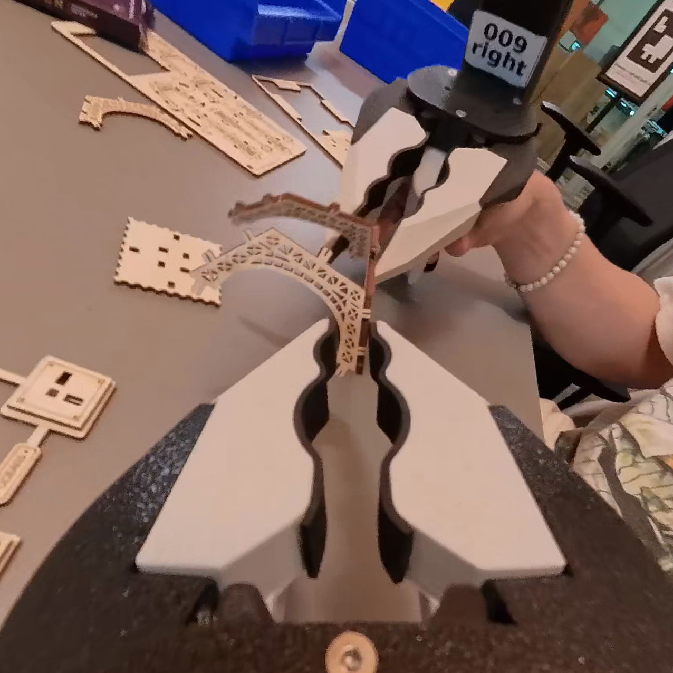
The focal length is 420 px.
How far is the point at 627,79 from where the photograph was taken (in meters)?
1.52

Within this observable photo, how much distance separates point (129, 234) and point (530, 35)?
222 mm

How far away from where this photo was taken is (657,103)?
4029mm

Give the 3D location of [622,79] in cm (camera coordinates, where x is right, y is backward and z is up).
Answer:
(101.0, -153.1, 88.7)

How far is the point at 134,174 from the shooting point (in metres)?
0.25

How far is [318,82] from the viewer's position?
0.51 metres

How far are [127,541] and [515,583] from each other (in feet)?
0.20

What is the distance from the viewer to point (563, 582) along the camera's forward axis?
0.191 ft

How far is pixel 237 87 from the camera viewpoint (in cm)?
39.7

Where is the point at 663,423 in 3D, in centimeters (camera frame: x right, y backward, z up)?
(22.1, -27.2, -6.1)

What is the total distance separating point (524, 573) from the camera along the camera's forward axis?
2.34 inches

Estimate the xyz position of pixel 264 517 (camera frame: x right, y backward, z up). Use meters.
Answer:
(-0.012, -0.069, -0.031)

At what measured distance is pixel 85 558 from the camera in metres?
0.06

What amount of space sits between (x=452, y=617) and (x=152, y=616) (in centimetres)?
4.1

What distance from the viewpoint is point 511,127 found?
0.23m
